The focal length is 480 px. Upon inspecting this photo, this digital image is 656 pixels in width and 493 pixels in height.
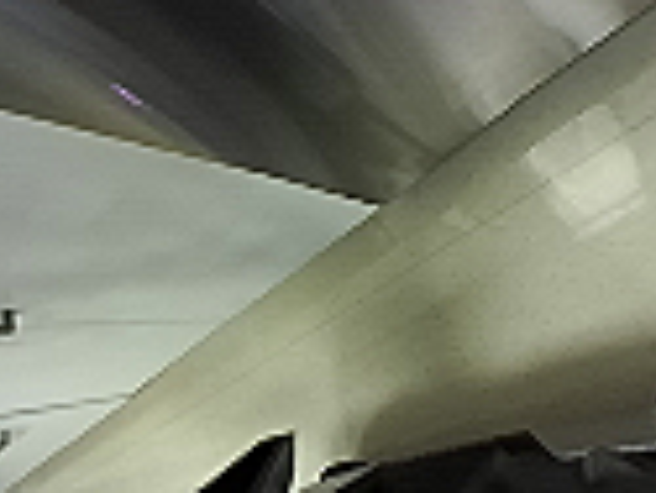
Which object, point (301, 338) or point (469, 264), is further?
point (301, 338)

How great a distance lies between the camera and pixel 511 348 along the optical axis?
2.506 feet

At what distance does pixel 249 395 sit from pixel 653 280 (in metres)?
0.895

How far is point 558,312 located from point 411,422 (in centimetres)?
33.7

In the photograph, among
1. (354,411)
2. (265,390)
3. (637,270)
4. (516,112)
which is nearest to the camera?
(637,270)

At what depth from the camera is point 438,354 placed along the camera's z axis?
2.770 ft

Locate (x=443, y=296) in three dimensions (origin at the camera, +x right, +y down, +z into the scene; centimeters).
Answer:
(21.0, 9.1, 84.8)

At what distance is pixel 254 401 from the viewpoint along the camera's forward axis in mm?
1155

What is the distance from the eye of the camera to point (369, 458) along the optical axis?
0.917 metres

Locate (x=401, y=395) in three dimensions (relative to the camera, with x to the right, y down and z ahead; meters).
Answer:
(0.139, 0.282, 0.884)

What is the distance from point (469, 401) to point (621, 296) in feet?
0.990

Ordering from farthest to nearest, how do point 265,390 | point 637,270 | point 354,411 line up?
1. point 265,390
2. point 354,411
3. point 637,270

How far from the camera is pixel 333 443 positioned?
981 mm

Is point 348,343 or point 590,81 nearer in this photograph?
point 590,81

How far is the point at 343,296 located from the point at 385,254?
136 millimetres

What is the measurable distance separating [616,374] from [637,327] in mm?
76

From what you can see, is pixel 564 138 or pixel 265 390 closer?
pixel 564 138

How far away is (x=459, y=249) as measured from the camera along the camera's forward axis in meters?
0.835

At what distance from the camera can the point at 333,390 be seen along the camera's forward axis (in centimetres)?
99.3

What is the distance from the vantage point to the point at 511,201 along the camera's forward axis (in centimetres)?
78.0

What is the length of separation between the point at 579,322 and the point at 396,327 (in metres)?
0.329

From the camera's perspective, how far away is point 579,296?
70.7 cm

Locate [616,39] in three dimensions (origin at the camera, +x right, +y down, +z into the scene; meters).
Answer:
(0.441, -0.318, 0.689)
